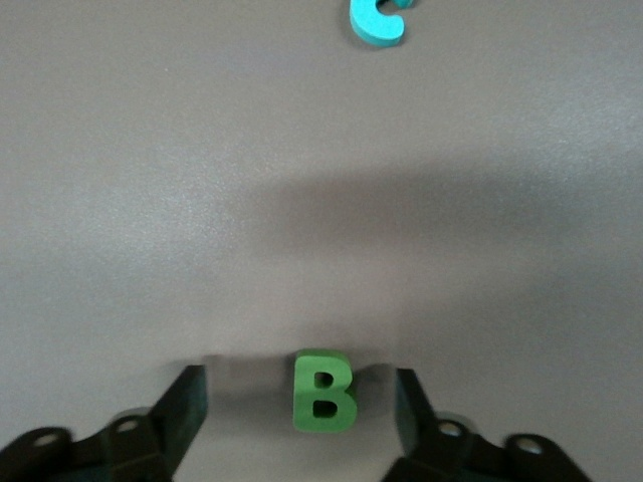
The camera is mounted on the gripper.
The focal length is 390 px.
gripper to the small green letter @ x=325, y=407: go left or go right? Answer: right
